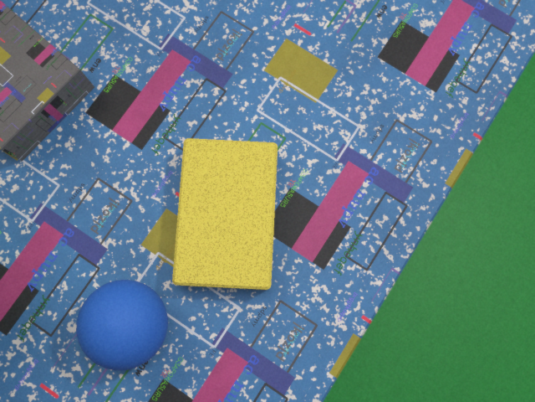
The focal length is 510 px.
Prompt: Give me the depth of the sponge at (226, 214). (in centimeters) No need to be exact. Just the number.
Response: 38

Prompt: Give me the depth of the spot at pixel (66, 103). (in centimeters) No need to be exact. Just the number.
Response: 41

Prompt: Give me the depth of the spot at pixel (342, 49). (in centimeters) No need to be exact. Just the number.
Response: 44

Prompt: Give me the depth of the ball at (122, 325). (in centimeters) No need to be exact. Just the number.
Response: 34

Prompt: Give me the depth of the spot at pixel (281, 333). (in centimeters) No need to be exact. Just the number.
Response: 40

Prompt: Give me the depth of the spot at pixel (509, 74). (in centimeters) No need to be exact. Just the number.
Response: 43

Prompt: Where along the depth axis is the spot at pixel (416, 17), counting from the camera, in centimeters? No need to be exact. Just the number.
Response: 44

